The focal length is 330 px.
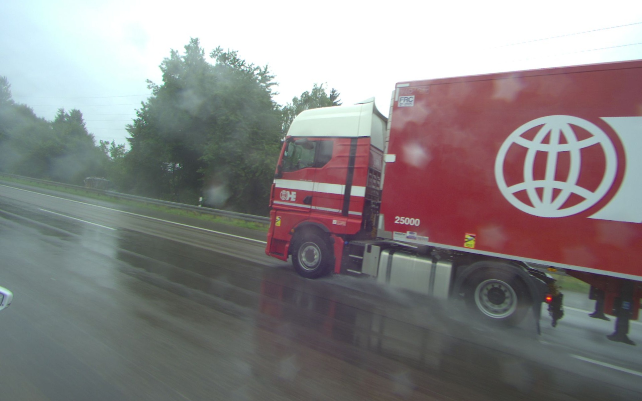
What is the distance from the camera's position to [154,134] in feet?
99.5

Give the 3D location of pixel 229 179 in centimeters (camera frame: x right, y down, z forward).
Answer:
(-834, -263, 2970)

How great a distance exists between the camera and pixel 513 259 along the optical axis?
5111mm

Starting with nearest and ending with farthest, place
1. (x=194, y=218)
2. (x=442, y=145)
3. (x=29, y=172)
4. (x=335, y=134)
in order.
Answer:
(x=442, y=145)
(x=335, y=134)
(x=194, y=218)
(x=29, y=172)

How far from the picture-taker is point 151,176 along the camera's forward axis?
37.0m

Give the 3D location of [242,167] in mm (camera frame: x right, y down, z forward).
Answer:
(-6507, -3323, 27022)

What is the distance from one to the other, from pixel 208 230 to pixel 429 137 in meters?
10.9

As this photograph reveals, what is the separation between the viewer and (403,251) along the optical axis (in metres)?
5.93

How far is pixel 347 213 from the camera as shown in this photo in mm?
6723

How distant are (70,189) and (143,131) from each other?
28.3ft

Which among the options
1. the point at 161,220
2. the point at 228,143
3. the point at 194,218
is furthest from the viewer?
the point at 228,143

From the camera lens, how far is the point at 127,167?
38.3 metres

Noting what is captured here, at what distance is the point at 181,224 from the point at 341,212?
36.4 feet

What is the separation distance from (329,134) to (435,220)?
2894 mm

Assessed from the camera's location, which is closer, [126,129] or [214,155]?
[214,155]

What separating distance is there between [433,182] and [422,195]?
0.30m

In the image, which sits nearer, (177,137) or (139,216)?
(139,216)

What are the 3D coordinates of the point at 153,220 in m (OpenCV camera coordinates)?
(-8.05, 0.51, 15.73)

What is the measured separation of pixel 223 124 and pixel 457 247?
81.4ft

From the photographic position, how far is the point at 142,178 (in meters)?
37.4

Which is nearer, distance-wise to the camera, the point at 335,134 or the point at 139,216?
the point at 335,134

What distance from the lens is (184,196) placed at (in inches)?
1325

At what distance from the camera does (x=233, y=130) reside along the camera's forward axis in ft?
89.4
